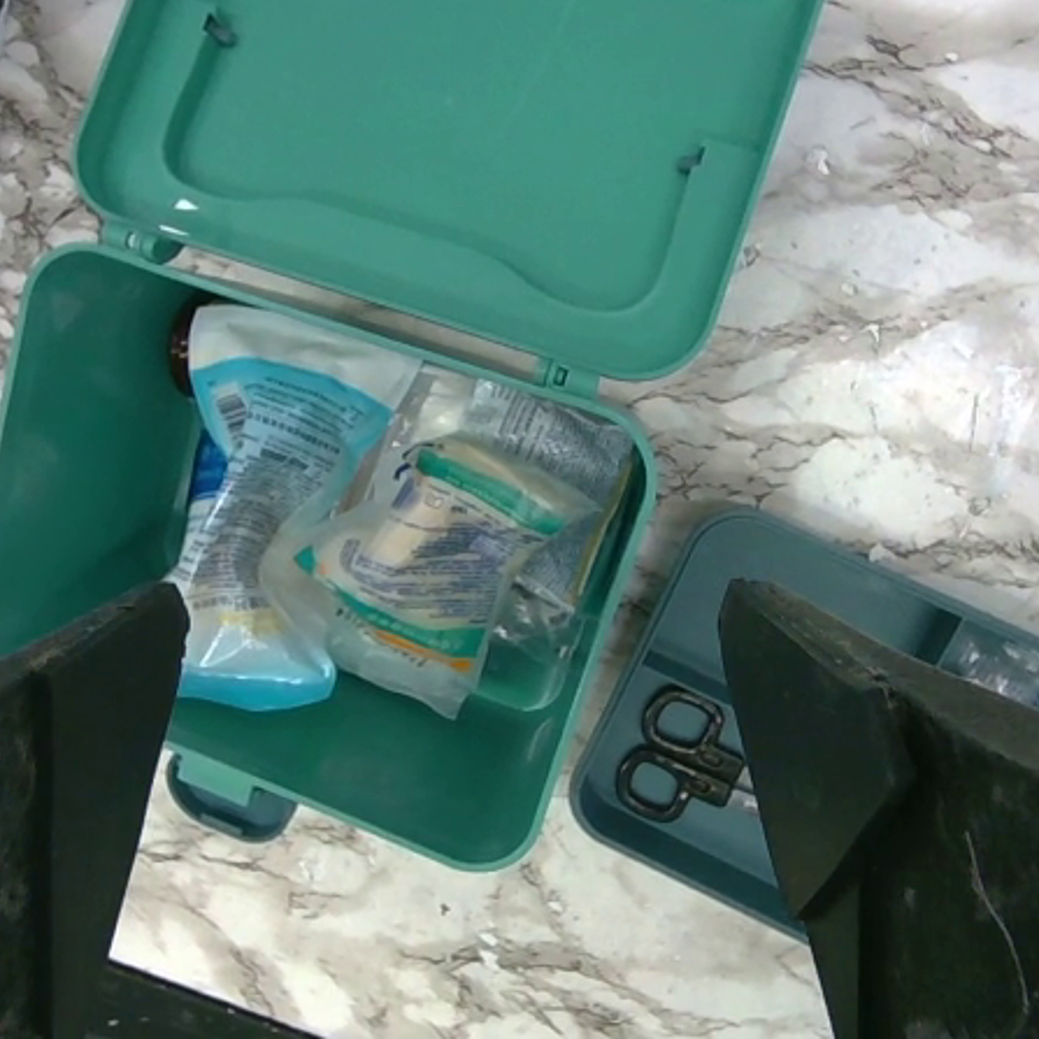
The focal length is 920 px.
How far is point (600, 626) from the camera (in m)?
0.280
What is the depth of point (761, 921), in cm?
38.3
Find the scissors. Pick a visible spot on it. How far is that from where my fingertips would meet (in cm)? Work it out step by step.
Where the fingertips would meet: at (450, 597), depth: about 14.9 cm
Scissors: at (707, 772), depth: about 40.1 cm
Ahead = object depth - fingertip depth = 40.1 - 14.9 = 25.2 cm
Right of the fingertips: about 10.1 cm
Down from the fingertips: about 10.8 cm
Total distance = sqrt(ahead^2 + right^2 + down^2) = sqrt(25.2^2 + 10.1^2 + 10.8^2) = 29.2 cm
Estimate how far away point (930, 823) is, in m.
0.082
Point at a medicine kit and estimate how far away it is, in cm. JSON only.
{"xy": [500, 133], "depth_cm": 30.5}
